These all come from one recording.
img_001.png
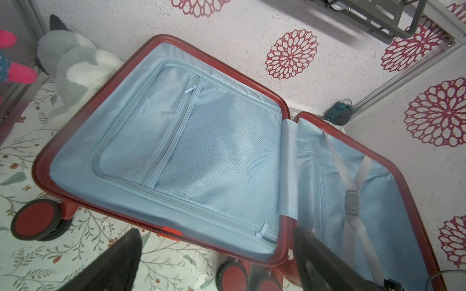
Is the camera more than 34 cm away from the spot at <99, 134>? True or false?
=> false
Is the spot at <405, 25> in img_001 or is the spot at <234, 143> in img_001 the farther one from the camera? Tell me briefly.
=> The spot at <405, 25> in img_001 is further.
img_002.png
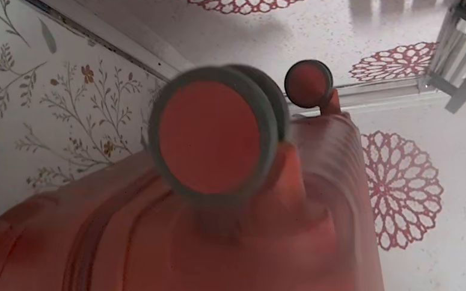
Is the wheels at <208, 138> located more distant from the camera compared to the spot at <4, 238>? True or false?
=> false
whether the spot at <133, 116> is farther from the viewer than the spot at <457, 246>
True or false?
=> false
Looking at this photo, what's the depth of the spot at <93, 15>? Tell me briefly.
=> Maybe 39.5 cm.
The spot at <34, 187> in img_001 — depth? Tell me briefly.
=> Somewhere near 29.2 cm.
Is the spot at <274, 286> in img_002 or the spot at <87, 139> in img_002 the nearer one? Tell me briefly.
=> The spot at <274, 286> in img_002, I think.
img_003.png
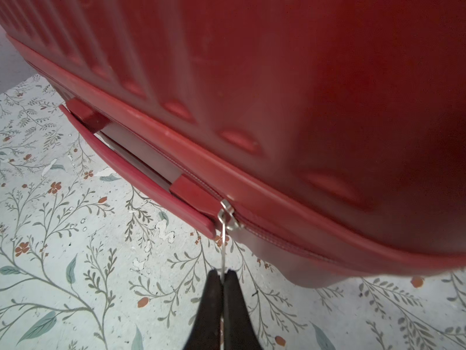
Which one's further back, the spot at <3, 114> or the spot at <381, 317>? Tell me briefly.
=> The spot at <3, 114> is the more distant one.
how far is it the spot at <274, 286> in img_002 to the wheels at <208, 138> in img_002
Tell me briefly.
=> Close to 5.7 cm.
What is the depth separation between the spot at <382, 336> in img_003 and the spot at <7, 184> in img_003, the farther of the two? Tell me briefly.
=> The spot at <7, 184> in img_003 sits 11.1 cm further back.
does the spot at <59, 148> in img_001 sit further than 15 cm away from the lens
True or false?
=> true
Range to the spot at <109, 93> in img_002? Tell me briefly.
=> 41.5 cm or so.
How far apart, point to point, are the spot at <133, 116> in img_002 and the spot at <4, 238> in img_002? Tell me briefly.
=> About 25.4 cm apart.
